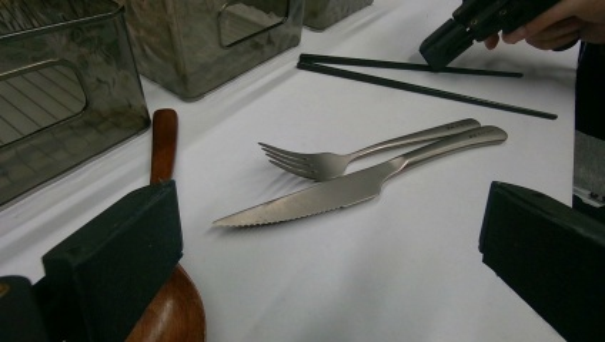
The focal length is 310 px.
Question: Say how far the steel fork at pixel (x=357, y=156) is from the wooden spoon at pixel (x=171, y=314). Round it.
Answer: 14 cm

Question: Work out how far the wooden spoon at pixel (x=171, y=314) is from the camera's viewpoint. Round it.
Answer: 12 cm

Question: How far into the scene is the knife at pixel (x=328, y=195), counting from the camera? Round it.
Answer: 18 cm

Question: Determine whether the steel fork at pixel (x=357, y=156) is positioned at a distance of less than 43 cm from the camera.
Answer: Yes

Question: distance from camera to pixel (x=288, y=193)? Round it.
Answer: 19 cm

